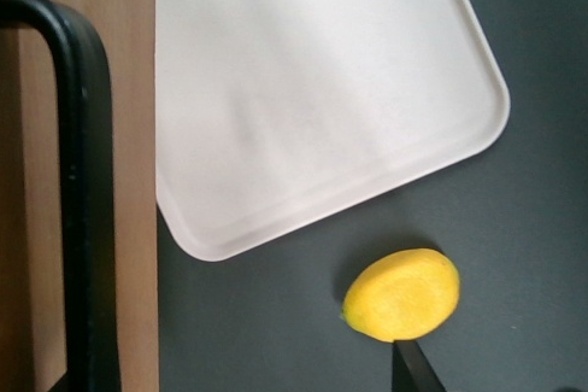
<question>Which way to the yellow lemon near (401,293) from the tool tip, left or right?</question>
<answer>Hmm, right.</answer>
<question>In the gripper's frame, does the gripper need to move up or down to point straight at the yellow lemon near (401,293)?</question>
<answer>You'd move down.</answer>
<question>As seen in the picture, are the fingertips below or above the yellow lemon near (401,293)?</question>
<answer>In the picture, the fingertips are below the yellow lemon near (401,293).</answer>
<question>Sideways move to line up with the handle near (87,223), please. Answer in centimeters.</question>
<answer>My estimate is 3.4cm left.</answer>
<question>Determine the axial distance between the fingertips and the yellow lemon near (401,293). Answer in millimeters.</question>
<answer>Something like 161mm.</answer>
